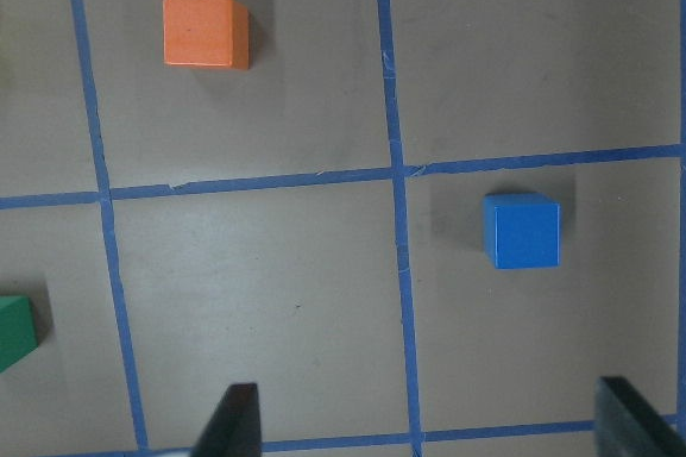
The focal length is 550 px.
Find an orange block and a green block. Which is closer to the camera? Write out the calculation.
Orange block: pixel (205, 26), depth ≈ 39.3 cm
Green block: pixel (17, 326), depth ≈ 46.2 cm
Depths: 39.3 < 46.2
Closer: orange block
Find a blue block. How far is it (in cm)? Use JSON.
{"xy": [521, 223], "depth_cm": 41.3}
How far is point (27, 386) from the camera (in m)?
0.492
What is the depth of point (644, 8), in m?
0.436
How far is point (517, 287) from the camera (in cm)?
47.3
